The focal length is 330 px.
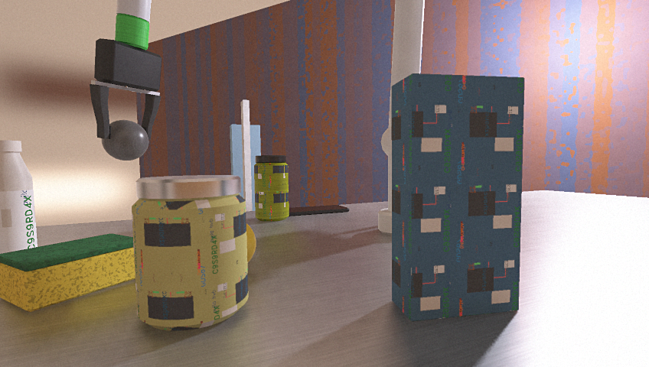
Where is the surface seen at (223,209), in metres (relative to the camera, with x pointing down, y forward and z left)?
(0.019, 0.236, 0.072)

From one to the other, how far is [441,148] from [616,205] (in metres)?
0.860

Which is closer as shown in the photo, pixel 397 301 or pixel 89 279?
pixel 397 301

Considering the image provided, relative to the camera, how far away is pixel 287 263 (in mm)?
382

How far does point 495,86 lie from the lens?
0.239m

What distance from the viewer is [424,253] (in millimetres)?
238

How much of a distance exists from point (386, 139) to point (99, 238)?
1.273 feet

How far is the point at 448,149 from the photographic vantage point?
236 millimetres

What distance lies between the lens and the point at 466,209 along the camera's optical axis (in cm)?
24.1

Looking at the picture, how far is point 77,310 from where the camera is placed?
266mm

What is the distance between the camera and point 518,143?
246 millimetres

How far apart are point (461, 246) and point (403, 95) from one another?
118 millimetres

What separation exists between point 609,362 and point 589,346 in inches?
0.65

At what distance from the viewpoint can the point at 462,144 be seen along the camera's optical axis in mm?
238

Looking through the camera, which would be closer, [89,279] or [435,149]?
[435,149]

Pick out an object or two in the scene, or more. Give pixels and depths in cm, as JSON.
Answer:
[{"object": "jar", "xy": [271, 188], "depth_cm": 64.4}, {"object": "box", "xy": [456, 194], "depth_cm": 23.9}, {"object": "sponge", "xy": [65, 270], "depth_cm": 28.3}]

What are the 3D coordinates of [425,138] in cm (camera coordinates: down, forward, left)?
(-3.1, 23.2, -7.1)
